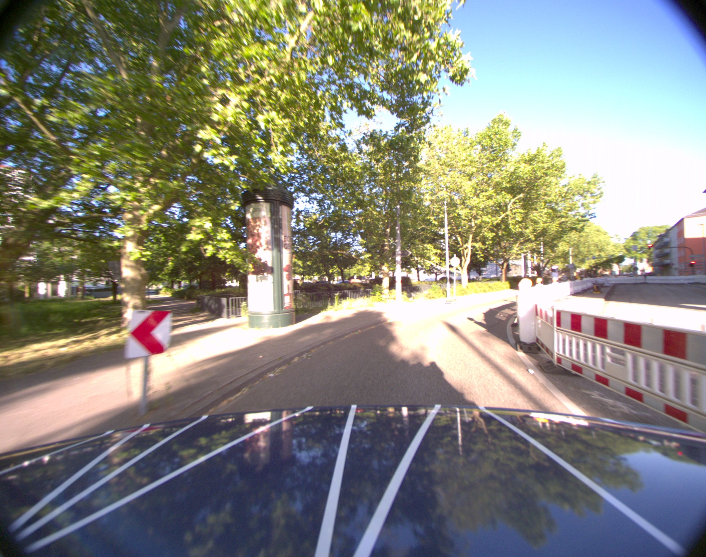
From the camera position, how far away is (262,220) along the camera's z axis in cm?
769

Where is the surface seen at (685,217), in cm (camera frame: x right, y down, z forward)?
(6498, -1258, 4859)

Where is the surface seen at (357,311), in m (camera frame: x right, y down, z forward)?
(0.16, 1.51, 12.62)

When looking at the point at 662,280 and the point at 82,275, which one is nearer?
the point at 82,275

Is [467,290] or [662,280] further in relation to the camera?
[662,280]

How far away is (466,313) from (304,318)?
7.91 metres

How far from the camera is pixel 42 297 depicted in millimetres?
34076

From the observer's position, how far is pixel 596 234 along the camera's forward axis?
2606 inches

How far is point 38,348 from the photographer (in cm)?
637

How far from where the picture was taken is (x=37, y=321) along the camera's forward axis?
11.1 meters

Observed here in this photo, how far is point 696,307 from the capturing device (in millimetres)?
12644

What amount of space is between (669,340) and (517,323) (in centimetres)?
551

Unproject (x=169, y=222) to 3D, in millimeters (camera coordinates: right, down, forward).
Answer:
(-3863, -1218, 5167)

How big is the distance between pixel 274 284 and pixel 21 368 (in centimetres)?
516

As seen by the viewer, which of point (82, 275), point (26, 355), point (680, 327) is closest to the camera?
point (26, 355)

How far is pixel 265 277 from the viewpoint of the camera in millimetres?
7676

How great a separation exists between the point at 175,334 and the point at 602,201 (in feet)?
128

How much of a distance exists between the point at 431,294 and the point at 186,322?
15.2 meters

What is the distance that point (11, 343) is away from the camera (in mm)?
7399

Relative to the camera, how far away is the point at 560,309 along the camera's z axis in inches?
498

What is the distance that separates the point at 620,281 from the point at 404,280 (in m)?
38.0

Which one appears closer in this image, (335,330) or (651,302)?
(335,330)

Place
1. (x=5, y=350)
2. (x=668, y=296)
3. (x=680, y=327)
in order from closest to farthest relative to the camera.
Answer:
(x=5, y=350) < (x=680, y=327) < (x=668, y=296)
